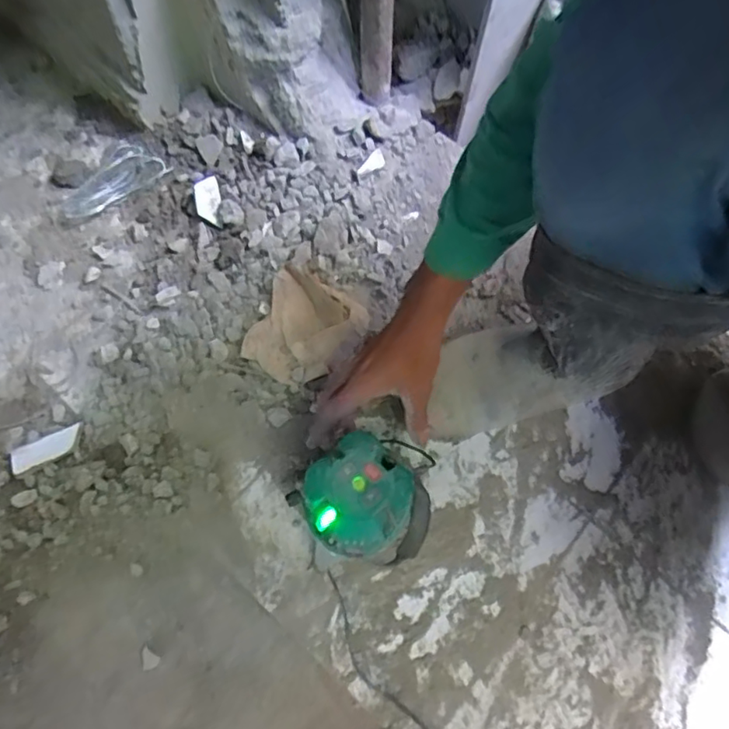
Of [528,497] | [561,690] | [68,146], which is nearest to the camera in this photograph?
[561,690]

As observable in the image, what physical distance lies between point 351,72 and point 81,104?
400mm

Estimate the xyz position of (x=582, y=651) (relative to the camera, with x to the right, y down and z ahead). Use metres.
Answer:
(0.221, 0.291, 0.593)

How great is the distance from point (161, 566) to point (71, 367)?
264 millimetres

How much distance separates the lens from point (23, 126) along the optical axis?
2.785 ft

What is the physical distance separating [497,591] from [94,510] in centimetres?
42.9

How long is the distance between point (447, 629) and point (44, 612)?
411mm

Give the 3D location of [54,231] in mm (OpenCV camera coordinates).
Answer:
(-413, -176, 777)

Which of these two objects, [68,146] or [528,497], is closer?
[528,497]

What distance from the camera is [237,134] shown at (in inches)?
31.69

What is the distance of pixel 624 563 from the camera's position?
62.9 centimetres

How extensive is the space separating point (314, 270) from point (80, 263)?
0.30 m

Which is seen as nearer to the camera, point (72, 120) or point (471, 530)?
point (471, 530)

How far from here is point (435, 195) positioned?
815 mm

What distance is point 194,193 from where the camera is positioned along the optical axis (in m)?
0.76

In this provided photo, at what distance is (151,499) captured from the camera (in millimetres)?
616

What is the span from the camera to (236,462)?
2.120 ft

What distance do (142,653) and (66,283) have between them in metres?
0.45

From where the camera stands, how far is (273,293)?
0.70 m

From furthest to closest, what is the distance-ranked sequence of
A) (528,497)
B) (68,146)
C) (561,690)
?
(68,146) > (528,497) > (561,690)

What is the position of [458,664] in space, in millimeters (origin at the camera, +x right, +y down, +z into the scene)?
(94, 298, 580)

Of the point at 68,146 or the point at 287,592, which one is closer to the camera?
the point at 287,592

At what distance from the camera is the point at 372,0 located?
2.451ft
